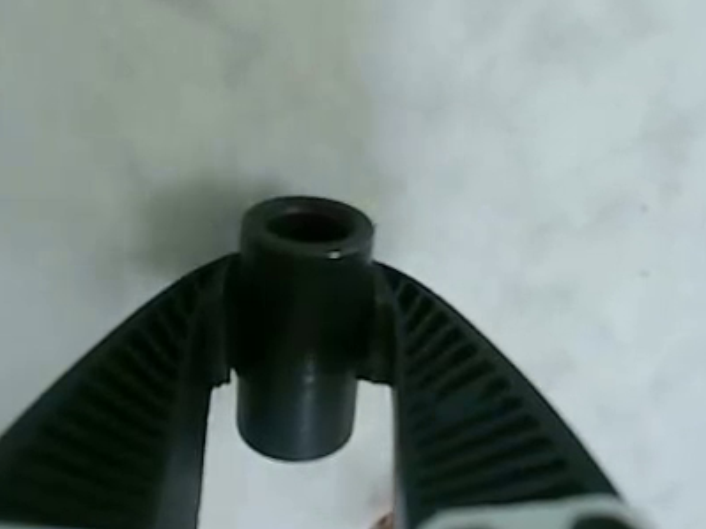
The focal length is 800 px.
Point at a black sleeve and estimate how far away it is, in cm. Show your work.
Pixel: (306, 337)
Edge pixels: (307, 197), (307, 460)
Span in the image = 460 - 197 = 263 px
Real span ≈ 4.2 cm
Depth = focal length · real span / span in the image = 800 · 4.2 / 263 = 12.8 cm
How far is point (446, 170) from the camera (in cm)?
13.4
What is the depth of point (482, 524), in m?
0.08
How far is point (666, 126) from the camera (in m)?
0.14
